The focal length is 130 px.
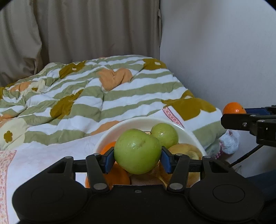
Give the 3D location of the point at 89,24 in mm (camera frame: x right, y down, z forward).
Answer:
(-439, -853, 849)

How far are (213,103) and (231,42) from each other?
40.7 centimetres

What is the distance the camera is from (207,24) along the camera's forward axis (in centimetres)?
52.3

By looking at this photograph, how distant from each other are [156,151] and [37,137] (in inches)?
22.89

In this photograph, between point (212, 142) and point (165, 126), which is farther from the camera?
point (212, 142)

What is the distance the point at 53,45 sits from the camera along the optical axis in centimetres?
83.7

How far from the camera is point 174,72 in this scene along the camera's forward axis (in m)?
1.033

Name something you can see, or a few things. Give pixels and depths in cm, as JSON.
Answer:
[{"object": "white bowl", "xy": [131, 123], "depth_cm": 25.7}, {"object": "striped flowered quilt", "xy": [103, 96], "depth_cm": 66.5}, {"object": "white wall", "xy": [224, 51], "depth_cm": 51.2}, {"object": "green apple", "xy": [137, 150], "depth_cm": 11.9}]

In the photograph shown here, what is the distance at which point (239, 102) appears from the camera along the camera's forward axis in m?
0.526

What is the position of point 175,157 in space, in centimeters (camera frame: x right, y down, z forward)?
(3.5, 3.4, 11.1)

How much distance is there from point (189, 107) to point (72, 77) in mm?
776

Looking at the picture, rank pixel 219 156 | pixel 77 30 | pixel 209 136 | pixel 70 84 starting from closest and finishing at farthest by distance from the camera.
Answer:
pixel 209 136, pixel 219 156, pixel 70 84, pixel 77 30

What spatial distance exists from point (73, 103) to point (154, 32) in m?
0.985

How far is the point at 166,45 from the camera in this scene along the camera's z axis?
3.298 ft

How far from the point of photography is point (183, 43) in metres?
0.798

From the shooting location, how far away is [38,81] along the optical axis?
725mm

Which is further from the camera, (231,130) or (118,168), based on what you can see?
(231,130)

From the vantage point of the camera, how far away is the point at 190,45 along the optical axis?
0.737 metres
